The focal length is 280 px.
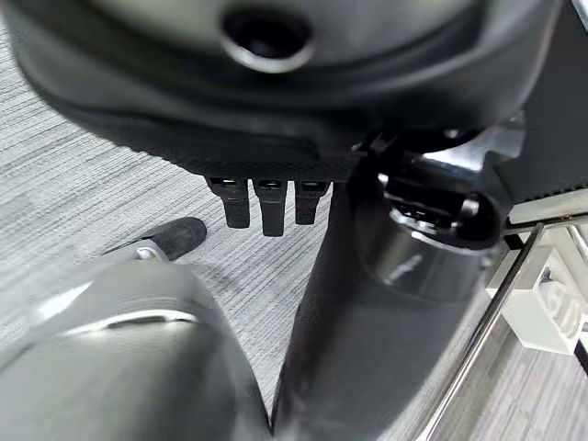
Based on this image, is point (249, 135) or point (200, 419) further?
point (200, 419)

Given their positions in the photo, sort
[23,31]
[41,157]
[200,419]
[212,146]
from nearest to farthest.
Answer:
[23,31] < [212,146] < [200,419] < [41,157]

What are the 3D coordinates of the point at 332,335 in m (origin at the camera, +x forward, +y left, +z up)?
(0.089, -0.008, -0.034)

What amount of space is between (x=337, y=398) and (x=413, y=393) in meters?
0.026

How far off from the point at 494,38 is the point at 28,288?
26.65 inches

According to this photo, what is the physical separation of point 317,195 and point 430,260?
0.227 feet

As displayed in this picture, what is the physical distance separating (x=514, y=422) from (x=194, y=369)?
3.792 ft

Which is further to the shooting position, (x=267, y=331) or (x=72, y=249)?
(x=267, y=331)

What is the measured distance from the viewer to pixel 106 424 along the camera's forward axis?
0.130 metres

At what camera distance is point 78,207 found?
515mm

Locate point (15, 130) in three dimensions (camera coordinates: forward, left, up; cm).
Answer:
(48.9, 52.3, 18.0)

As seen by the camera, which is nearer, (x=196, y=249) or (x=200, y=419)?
(x=200, y=419)

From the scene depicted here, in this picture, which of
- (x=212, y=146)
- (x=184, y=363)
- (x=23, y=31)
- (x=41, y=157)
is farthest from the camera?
(x=41, y=157)

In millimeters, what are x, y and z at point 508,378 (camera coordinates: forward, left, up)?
(901, -653, -476)

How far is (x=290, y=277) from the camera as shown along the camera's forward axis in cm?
66.1

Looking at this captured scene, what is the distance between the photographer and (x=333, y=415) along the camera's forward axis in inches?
4.00

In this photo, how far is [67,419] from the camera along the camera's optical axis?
0.133m

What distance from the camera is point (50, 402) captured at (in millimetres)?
144

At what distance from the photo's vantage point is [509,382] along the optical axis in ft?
2.953

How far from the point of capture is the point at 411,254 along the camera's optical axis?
68mm

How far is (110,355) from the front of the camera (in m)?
0.174

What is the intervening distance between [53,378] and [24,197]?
49.7cm
